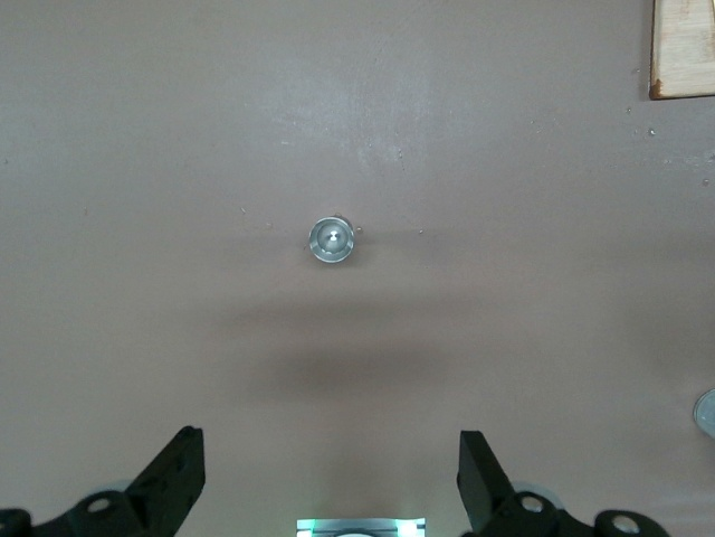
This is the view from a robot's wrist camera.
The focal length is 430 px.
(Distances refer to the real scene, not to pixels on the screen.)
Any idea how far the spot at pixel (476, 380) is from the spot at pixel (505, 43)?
44.2 centimeters
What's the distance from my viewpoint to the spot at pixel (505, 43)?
52.7 centimeters
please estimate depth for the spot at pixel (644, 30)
52.6 centimeters
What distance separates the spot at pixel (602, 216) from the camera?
56.9 centimeters
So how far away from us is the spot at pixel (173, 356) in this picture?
59.7 centimeters
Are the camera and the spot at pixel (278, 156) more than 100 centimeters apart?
No
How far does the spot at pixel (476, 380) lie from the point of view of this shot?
61.0 centimeters
